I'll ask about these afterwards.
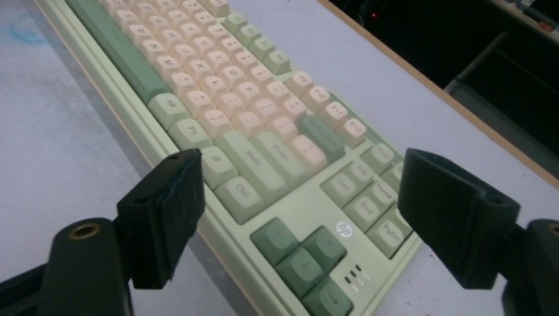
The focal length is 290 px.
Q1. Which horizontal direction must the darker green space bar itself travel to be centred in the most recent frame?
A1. Right

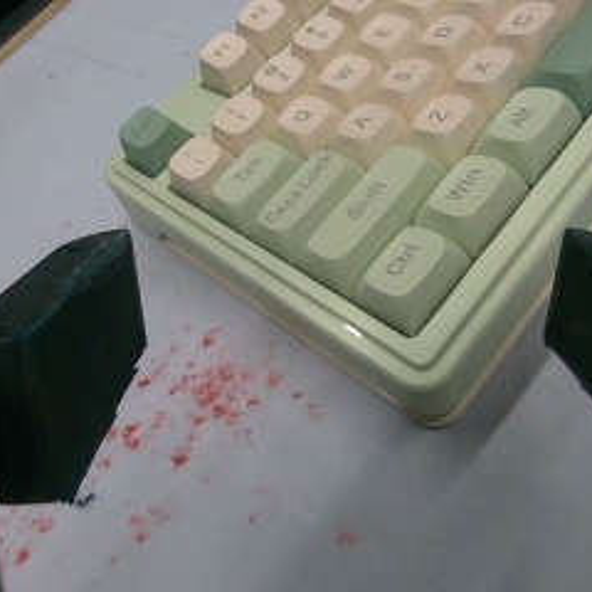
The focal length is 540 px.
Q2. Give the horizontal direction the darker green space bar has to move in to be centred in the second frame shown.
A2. Left

